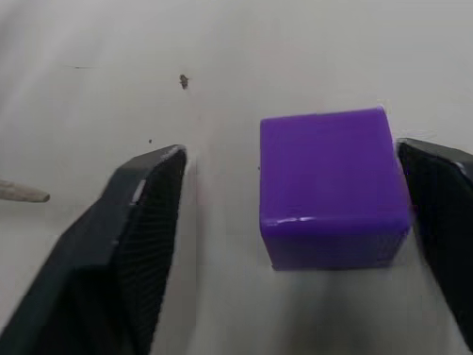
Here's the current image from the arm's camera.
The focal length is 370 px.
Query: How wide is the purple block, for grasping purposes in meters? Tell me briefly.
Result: Close to 0.03 meters.
